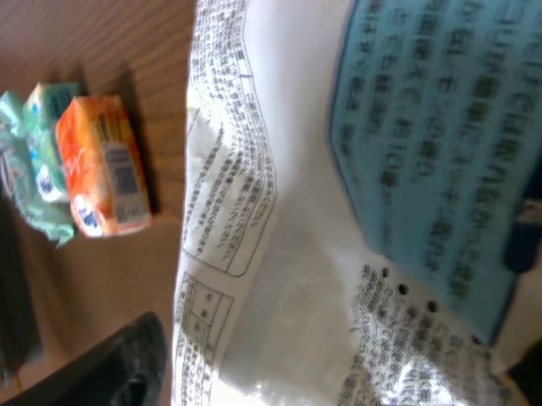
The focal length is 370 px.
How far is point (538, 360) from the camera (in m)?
0.07
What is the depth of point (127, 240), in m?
0.25
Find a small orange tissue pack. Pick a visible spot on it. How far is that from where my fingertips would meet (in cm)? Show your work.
Where the fingertips would meet: pixel (316, 335), depth ≈ 9.5 cm
Small orange tissue pack: pixel (96, 139), depth ≈ 18.8 cm
Forward = object depth − fingertip depth = 18.8 − 9.5 = 9.3 cm
Right of the fingertips ≈ -11.4 cm
Down from the fingertips ≈ -6.7 cm
Total distance = √(forward² + right² + down²) = √(9.3² + (-11.4)² + (-6.7)²) = 16.2 cm
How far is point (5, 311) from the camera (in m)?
0.50
